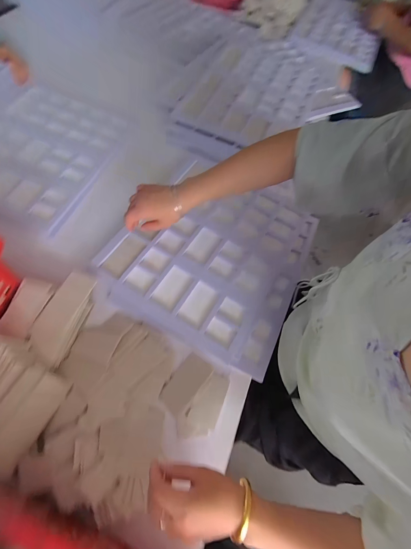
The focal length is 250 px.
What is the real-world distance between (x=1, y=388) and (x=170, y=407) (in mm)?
263

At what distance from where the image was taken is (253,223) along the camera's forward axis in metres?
0.59

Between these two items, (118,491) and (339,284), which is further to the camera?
(118,491)

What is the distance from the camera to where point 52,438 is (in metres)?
0.39

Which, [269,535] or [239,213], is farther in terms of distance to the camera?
[239,213]

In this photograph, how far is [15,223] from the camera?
1.819 ft

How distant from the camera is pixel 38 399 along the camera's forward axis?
1.309 feet

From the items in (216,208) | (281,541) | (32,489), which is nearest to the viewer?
(281,541)

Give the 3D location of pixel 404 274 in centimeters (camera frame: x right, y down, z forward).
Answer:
(19.4, 0.0, 24.4)

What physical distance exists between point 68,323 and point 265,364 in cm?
38.5

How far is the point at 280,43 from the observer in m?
0.97

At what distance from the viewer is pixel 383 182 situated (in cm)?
30.1

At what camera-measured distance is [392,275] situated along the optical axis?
0.840ft

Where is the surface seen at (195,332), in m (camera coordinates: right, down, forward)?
(-0.020, 0.112, 0.481)

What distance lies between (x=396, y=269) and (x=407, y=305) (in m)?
0.04

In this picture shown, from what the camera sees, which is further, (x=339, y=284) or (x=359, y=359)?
(x=339, y=284)

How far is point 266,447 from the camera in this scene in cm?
48.3

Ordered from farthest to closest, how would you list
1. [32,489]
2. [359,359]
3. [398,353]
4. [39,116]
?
[39,116] → [32,489] → [359,359] → [398,353]

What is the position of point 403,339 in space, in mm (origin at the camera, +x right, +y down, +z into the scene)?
(177, 58, 224)

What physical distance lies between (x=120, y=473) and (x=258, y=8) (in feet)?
5.05

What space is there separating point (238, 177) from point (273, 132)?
1.411ft

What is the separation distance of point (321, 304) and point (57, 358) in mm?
446

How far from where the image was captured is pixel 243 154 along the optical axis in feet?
1.29
